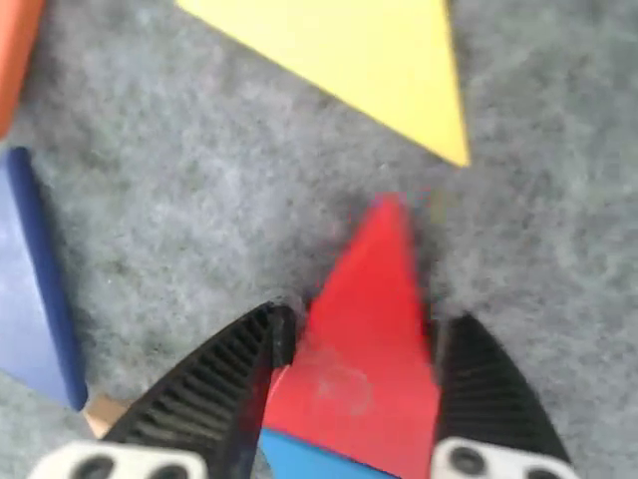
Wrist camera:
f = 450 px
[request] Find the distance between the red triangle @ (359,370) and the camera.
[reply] 12.0 cm.
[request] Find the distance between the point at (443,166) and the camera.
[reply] 10.6 cm.
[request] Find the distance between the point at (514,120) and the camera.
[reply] 10.2 cm.
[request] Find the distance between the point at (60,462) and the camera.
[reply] 7.1 cm.
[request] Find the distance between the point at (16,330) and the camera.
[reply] 10.9 cm.
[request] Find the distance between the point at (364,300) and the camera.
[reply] 11.3 cm.
